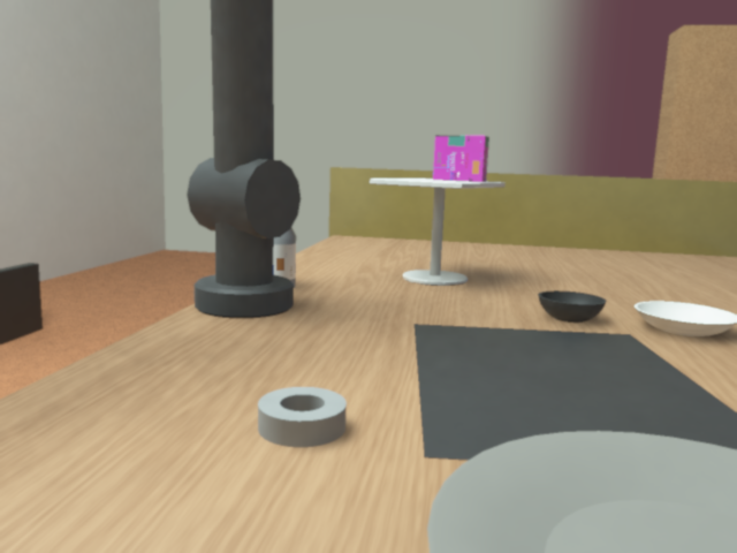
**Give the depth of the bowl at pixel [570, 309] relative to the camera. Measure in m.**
0.74 meters

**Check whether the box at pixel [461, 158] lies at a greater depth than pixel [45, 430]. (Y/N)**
Y

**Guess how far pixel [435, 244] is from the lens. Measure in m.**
1.01 meters

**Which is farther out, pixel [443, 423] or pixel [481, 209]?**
Pixel [481, 209]

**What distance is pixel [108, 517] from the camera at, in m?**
0.32 meters

